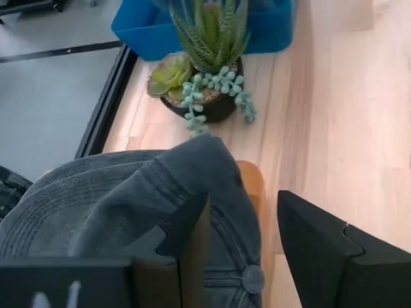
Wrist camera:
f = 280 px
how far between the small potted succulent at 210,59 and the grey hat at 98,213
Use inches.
7.0 inches.

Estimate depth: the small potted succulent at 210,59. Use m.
0.272 metres.

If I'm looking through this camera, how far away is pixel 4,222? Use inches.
8.7 inches.

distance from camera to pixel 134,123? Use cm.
39.6 centimetres.

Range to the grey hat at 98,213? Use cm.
17.0 centimetres.

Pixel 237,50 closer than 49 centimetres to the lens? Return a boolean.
True

